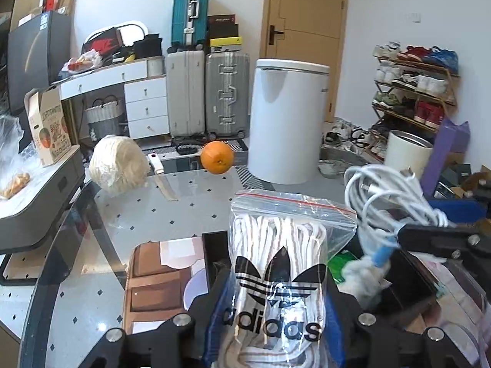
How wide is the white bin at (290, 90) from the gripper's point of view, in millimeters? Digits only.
129

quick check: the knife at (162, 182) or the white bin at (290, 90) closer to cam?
white bin

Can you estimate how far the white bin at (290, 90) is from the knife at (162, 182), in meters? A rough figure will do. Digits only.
0.28

